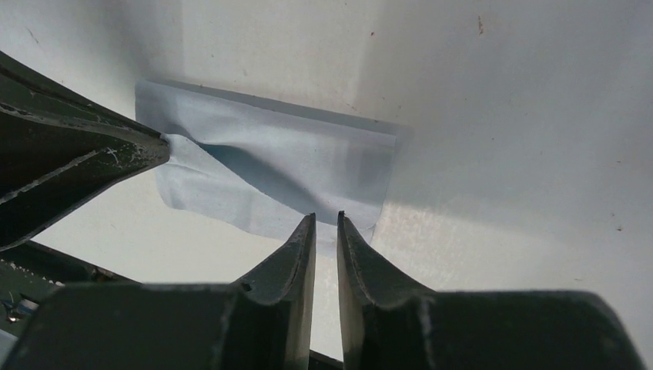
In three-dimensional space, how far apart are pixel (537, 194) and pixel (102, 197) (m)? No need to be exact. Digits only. 0.26
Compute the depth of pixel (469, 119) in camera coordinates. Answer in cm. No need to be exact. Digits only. 13
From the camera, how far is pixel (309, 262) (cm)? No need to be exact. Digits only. 10
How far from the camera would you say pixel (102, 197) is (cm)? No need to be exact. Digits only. 22
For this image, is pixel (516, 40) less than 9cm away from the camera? No.
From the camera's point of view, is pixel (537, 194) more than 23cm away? No.
